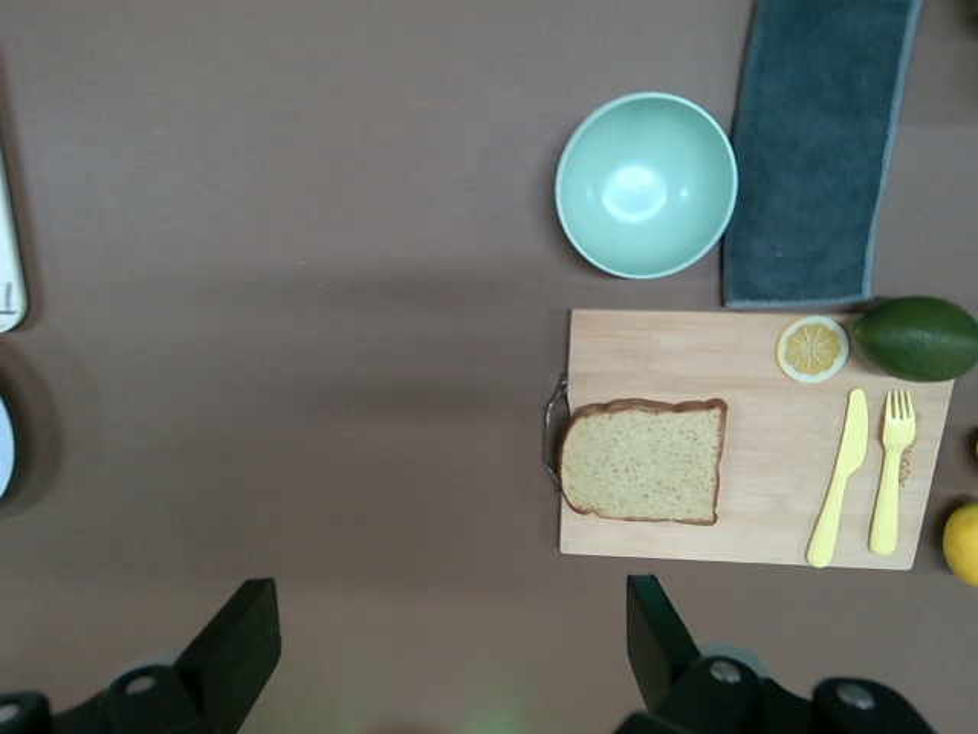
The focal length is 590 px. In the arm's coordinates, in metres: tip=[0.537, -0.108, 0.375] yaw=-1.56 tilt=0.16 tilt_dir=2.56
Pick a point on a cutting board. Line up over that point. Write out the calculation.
Cutting board: pixel (657, 355)
Going straight down, the gripper lands at: (514, 332)
Gap right in the picture ≈ 0.126 m
Gap up in the picture ≈ -0.018 m
Picture right, in the arm's axes = (cos(yaw), sin(yaw)) = (cos(-1.56), sin(-1.56)) = (0.011, -1.000)
Picture up, in the arm's axes = (-sin(yaw), cos(yaw)) = (1.000, 0.011)
Move = gap right × picture right + gap up × picture up = 0.126 × (0.011, -1.000) + (-0.018) × (1.000, 0.011) = (-0.017, -0.126) m
Target = tip + move = (0.537, -0.108) + (-0.017, -0.126) = (0.520, -0.234) m
Length of the move = √((-0.017)² + (-0.126)²) = 0.127 m
Lined up before the move (within 0.02 m)? 0.127 ≥ 0.02, so no
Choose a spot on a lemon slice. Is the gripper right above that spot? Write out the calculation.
Lemon slice: pixel (813, 344)
Going straight down, the gripper lands at: (514, 332)
Gap right in the picture ≈ 0.255 m
Gap up in the picture ≈ -0.008 m
Picture right, in the arm's axes = (cos(yaw), sin(yaw)) = (cos(-1.56), sin(-1.56)) = (0.011, -1.000)
Picture up, in the arm's axes = (-sin(yaw), cos(yaw)) = (1.000, 0.011)
Move = gap right × picture right + gap up × picture up = 0.255 × (0.011, -1.000) + (-0.008) × (1.000, 0.011) = (-0.005, -0.255) m
Target = tip + move = (0.537, -0.108) + (-0.005, -0.255) = (0.532, -0.363) m
Length of the move = √((-0.005)² + (-0.255)²) = 0.255 m
Lined up (within 0.02 m)? 0.255 ≥ 0.02, so no
